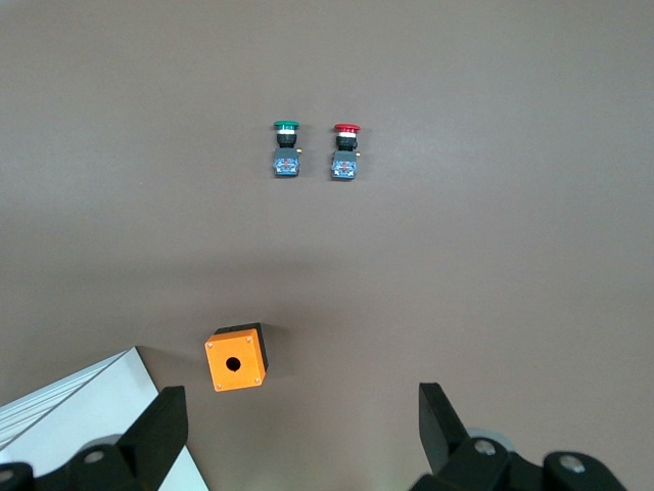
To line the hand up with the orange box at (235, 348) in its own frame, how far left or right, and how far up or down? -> left by 12.3 cm, down by 13.7 cm
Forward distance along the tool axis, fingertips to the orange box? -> 40.5 cm
